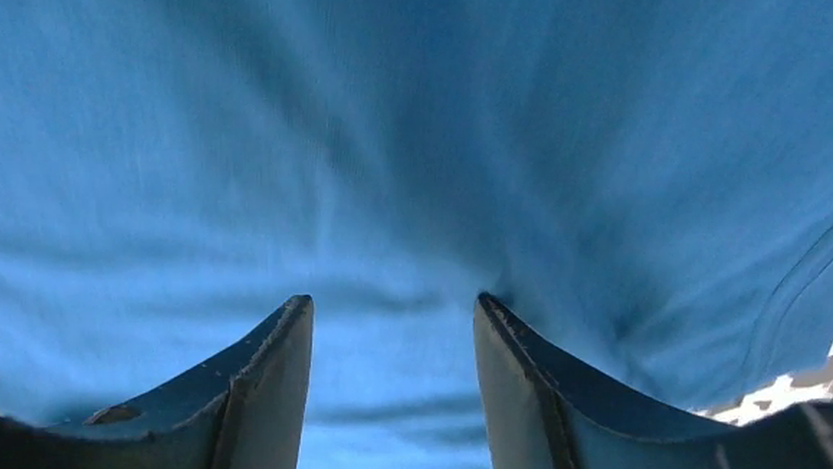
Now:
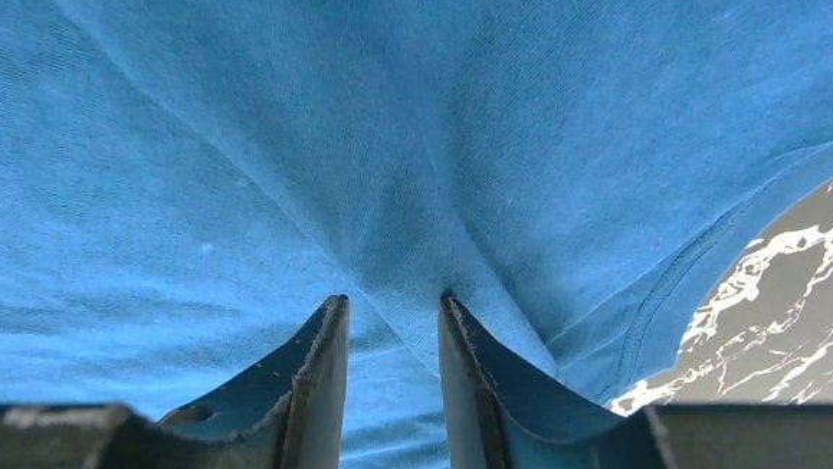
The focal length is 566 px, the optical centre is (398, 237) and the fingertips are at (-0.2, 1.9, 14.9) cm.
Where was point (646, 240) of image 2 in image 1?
[780, 199]
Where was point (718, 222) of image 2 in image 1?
out of view
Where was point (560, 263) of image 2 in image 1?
[652, 230]
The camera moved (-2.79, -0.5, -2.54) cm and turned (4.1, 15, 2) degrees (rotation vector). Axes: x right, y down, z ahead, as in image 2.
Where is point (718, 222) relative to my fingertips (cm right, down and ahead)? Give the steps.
In image 1: out of view, so can't triangulate
Depth by eye ≈ 18.4 cm
Right of the camera = (x - centre x) * depth / focal length = (718 - 398) * 18.4 / 566 = 10.4 cm
Down from the camera = (y - centre y) * depth / focal length = (222 - 237) * 18.4 / 566 = -0.5 cm
From the fingertips = (right, down, depth) - fingertips = (10.4, -0.5, 18.4) - (-0.2, 1.9, 14.9) = (10.6, -2.4, 3.5) cm
Between the fingers? no
